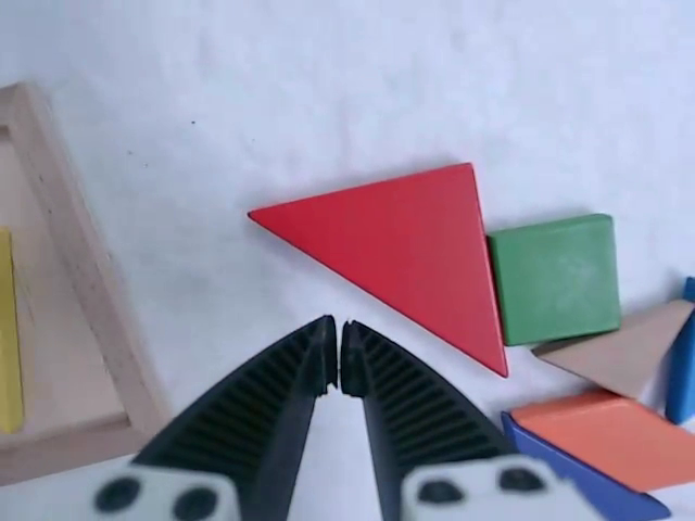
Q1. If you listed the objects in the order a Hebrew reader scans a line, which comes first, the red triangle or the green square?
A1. The green square.

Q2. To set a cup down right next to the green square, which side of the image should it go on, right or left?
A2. Right.

